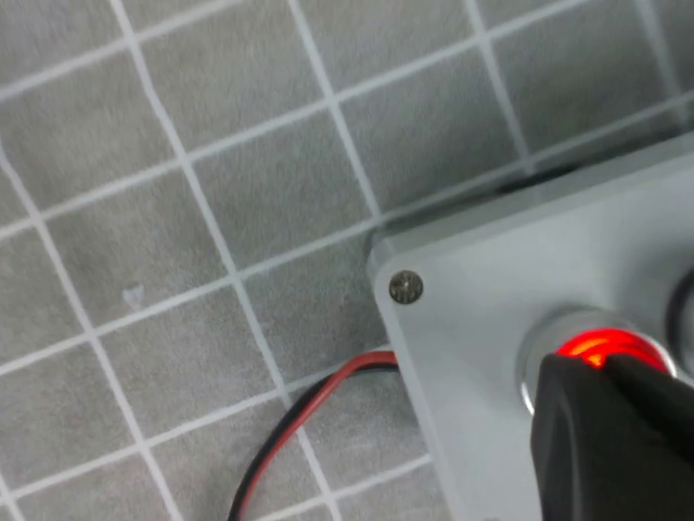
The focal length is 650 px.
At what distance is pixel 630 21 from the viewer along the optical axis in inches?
7.44

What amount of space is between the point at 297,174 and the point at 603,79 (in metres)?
0.092

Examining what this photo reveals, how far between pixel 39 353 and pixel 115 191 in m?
0.056

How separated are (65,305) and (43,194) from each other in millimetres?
34

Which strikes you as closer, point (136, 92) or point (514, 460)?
point (514, 460)

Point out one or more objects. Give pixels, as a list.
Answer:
- lit button switch (595, 350)

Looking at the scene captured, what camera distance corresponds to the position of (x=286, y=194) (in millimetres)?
196

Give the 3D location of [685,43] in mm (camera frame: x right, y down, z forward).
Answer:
(99, -64, 189)

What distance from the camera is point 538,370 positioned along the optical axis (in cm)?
13.2

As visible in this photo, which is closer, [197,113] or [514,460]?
[514,460]

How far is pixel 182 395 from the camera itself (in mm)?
205

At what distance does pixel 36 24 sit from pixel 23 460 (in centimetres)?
13.2

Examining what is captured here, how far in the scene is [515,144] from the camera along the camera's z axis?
19.3 cm

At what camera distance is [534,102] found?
0.192m

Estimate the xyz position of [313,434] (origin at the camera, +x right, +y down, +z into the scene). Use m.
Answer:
(-0.008, 0.052, 0.206)

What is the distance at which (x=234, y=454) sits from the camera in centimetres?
20.7

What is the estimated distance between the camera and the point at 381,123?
19.3 centimetres
